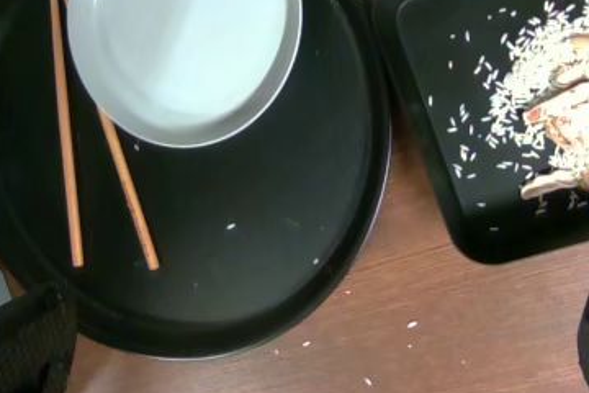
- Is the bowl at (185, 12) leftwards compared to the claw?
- yes
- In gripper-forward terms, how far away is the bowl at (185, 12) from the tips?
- 32.5 centimetres
